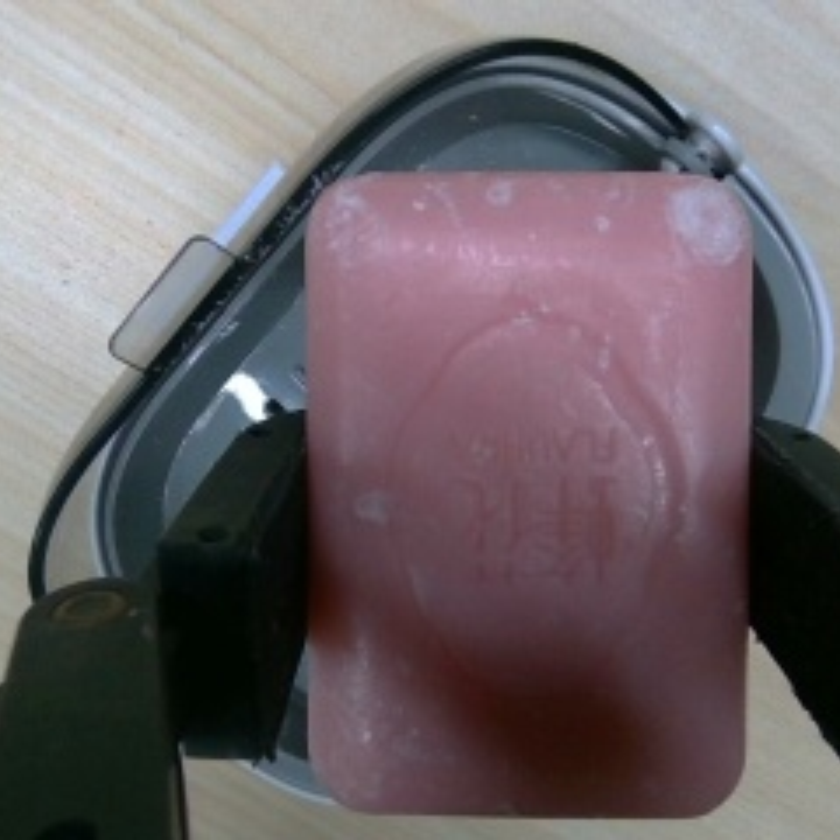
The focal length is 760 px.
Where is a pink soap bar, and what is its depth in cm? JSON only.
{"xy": [530, 348], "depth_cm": 8.1}
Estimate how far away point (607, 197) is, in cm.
8.1
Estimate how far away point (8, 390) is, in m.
0.17
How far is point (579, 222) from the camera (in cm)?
8.0
